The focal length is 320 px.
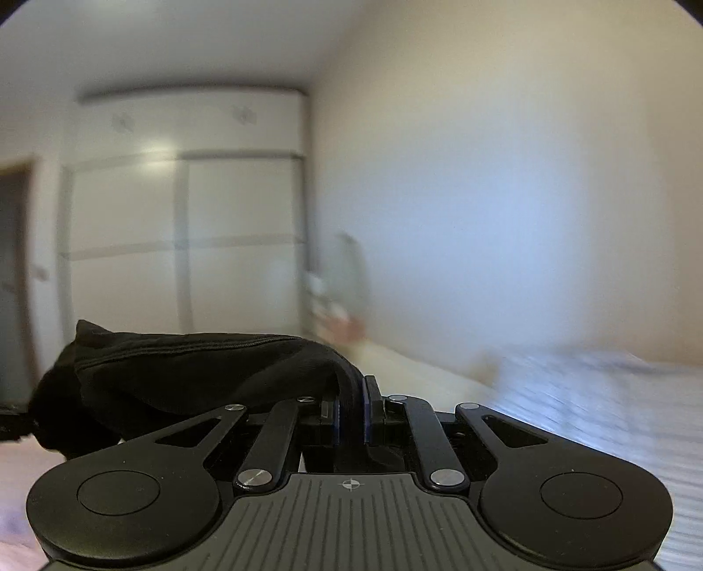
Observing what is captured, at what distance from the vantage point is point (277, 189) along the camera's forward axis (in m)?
2.059

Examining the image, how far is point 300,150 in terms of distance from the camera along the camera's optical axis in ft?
6.877

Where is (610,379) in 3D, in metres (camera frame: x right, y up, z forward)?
(0.492, -0.137, 0.449)

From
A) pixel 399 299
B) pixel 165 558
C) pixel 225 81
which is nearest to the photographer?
pixel 165 558

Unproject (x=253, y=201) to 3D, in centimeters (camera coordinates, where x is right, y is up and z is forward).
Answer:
(-60.0, 68.0, 200.0)

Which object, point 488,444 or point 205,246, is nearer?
point 488,444

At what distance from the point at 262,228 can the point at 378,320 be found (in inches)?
41.90

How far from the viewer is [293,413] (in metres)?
0.089

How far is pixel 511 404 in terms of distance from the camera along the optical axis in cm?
58.6

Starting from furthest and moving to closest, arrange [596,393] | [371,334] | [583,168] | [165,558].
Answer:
1. [371,334]
2. [583,168]
3. [596,393]
4. [165,558]

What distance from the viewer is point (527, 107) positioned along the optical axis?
0.634 m

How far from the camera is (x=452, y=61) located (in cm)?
81.8

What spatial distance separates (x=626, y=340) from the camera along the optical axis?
1.632 feet

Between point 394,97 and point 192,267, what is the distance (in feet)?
4.891

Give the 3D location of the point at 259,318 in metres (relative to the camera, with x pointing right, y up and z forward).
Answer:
(-0.549, -0.077, 2.043)

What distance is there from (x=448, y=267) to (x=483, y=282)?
158mm

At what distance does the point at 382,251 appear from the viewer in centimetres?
137.8

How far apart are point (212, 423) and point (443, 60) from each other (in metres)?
1.224

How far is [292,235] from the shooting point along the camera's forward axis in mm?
2120

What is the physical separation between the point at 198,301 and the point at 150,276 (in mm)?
356

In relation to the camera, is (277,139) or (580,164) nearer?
(580,164)

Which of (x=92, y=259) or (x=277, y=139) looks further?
(x=277, y=139)

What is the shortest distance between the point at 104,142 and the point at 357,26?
1.736 m
